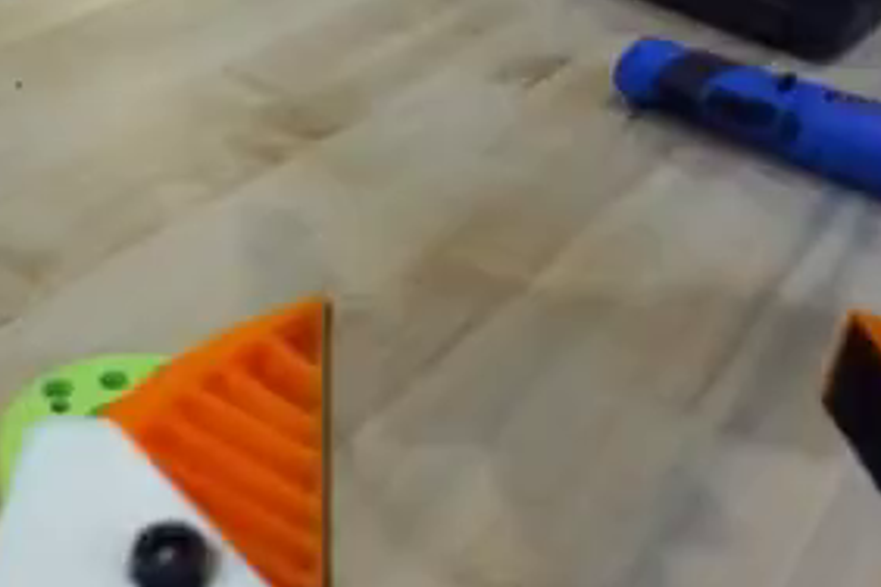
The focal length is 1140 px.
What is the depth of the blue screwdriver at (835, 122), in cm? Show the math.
Real size ~ 4.4 cm
Edges: (819, 172), (846, 93)
Apparent size = sqrt((846 - 819)**2 + (172 - 93)**2) = 83 px
Depth = focal length * real size / apparent size = 1140 * 4.4 / 83 = 60.4 cm
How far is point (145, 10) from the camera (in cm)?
68.9
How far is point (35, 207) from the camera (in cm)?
50.4
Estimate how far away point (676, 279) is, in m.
0.522
